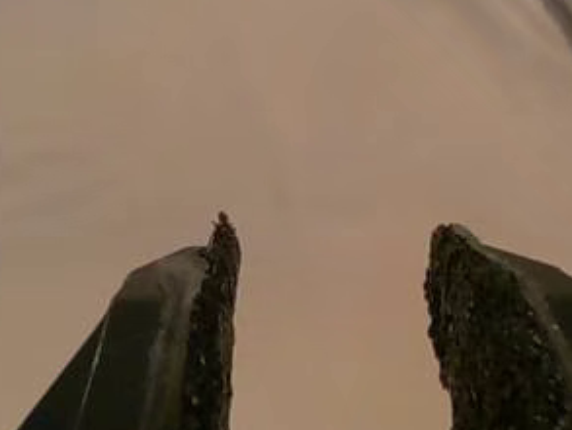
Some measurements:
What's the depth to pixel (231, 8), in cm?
40.2 cm

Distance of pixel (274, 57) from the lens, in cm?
38.0 cm

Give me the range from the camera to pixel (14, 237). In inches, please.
12.2 in

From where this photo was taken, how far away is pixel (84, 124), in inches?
13.7 in

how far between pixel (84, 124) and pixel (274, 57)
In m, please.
0.097 m

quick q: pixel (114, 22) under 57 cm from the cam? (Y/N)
Y

